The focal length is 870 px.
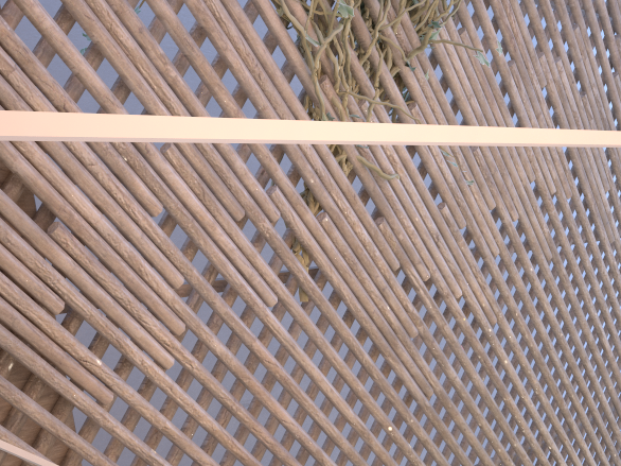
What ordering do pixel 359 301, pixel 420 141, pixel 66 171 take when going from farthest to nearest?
pixel 359 301 > pixel 66 171 > pixel 420 141

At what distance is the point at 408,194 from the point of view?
272 cm

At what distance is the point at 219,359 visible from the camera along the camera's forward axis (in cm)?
216

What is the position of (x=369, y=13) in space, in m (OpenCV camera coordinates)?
(0.15, -0.51, 2.62)

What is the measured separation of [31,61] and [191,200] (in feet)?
1.36

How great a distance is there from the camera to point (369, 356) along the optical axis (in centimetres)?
256

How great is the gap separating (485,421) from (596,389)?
914 mm

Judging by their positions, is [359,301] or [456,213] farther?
[456,213]

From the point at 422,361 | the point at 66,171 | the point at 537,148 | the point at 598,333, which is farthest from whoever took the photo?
the point at 598,333

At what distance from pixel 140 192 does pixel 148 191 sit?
2 cm

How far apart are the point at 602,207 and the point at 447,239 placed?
3.51ft

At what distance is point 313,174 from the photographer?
240 centimetres

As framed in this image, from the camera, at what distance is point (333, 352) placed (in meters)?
2.44

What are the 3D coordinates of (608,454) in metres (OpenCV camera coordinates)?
(1.39, 0.96, 3.98)

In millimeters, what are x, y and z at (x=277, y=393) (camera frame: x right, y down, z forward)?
(-162, 701, 4149)

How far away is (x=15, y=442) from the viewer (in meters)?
1.72

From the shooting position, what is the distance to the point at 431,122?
110 inches

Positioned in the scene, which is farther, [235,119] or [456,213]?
[456,213]

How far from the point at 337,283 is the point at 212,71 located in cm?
60

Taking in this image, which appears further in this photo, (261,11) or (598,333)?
(598,333)

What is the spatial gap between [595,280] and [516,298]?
51 cm

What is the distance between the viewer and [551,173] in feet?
11.0

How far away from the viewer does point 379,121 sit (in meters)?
2.63
